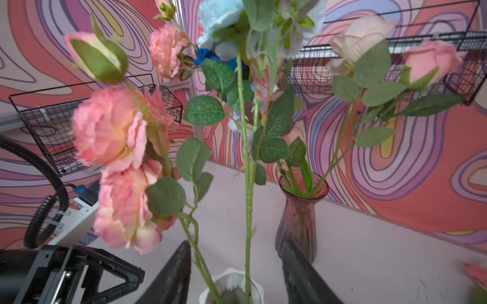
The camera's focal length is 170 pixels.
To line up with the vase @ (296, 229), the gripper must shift right.
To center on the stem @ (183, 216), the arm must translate left.
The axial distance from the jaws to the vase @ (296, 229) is 20 cm.
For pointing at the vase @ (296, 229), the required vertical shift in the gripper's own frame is down.
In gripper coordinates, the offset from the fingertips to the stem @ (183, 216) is 4 cm left, 3 cm down and 5 cm forward.
